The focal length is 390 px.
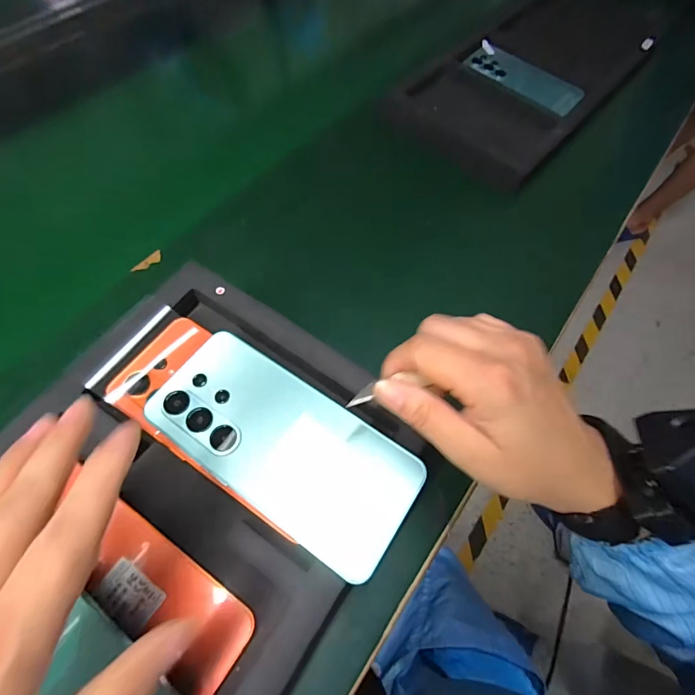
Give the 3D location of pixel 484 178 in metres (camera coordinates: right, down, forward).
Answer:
(0.171, -0.212, 0.492)

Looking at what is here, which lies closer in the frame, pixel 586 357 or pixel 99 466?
pixel 99 466

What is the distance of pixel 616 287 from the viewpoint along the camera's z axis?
1336 mm

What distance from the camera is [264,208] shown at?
0.500 m

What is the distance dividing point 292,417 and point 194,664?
139 mm

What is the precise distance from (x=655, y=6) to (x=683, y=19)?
0.536 feet

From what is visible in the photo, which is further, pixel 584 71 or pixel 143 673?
pixel 584 71

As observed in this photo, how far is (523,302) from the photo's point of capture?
1.494ft

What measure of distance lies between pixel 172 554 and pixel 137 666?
108mm

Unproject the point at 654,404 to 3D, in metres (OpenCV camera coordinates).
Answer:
(0.910, 0.170, 1.164)

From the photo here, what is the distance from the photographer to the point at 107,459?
0.489ft

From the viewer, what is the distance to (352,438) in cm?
24.7

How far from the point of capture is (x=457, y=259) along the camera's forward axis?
1.663ft

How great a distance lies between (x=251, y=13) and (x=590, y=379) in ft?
5.570

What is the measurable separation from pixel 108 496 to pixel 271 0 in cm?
181.4

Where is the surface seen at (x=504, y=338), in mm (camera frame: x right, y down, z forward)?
(78, -4, 196)

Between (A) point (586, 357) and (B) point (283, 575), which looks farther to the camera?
(A) point (586, 357)

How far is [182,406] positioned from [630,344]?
1392mm

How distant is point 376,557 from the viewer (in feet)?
0.708

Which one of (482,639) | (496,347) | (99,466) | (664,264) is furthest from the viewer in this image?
(664,264)

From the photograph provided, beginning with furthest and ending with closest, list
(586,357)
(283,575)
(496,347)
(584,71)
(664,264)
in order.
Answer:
(664,264) > (586,357) > (584,71) > (283,575) > (496,347)

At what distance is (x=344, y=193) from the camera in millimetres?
532

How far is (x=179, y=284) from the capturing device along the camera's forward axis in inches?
11.57
